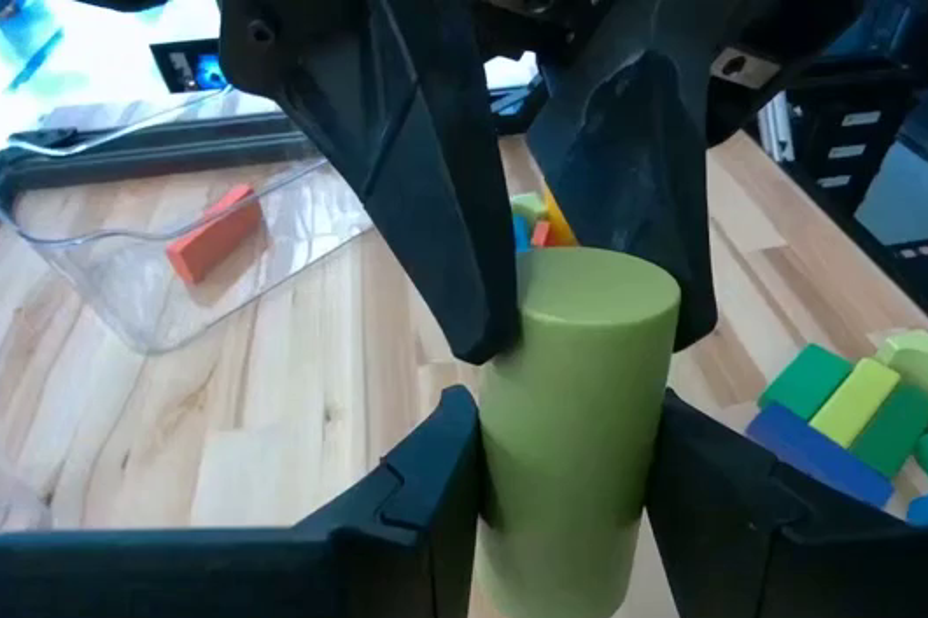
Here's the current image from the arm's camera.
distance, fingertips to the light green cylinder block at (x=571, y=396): 3.3 cm
